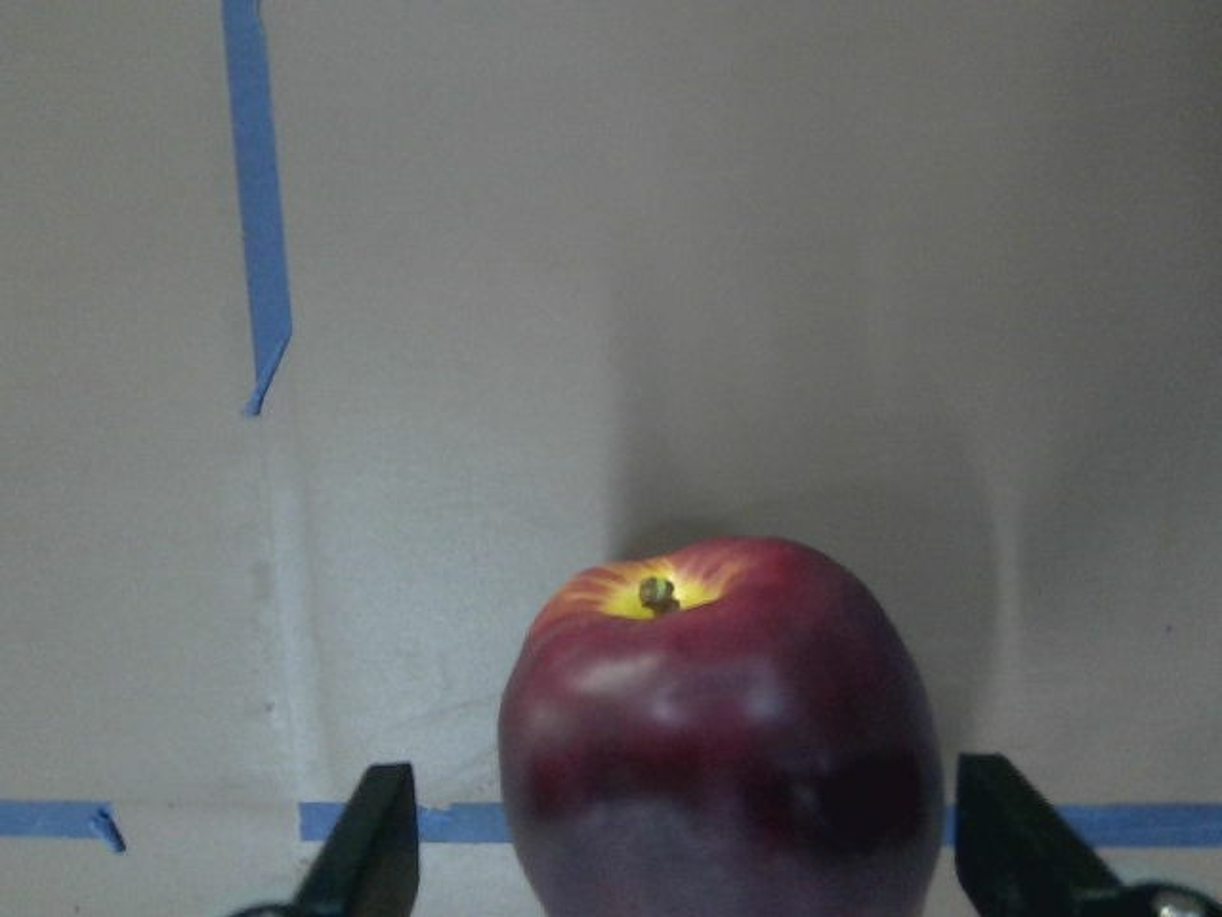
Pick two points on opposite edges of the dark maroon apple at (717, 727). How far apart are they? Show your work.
True span ≈ 8.4 cm
Opposite edges: (499, 727), (932, 727)
Apparent span = 932 − 499 = 433 px
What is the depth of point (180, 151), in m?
0.202
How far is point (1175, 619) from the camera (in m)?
0.184
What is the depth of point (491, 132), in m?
0.192
